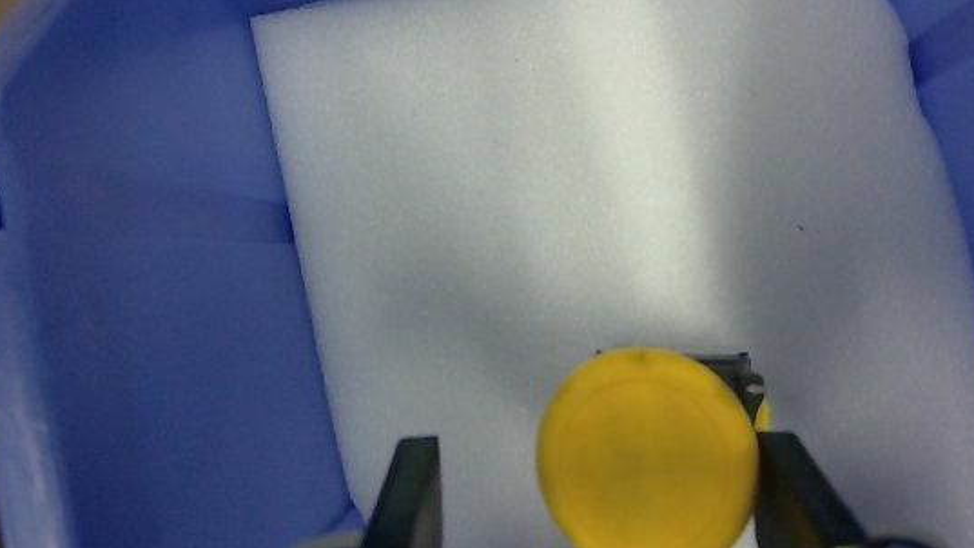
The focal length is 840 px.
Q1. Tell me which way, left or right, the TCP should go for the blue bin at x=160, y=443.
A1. left

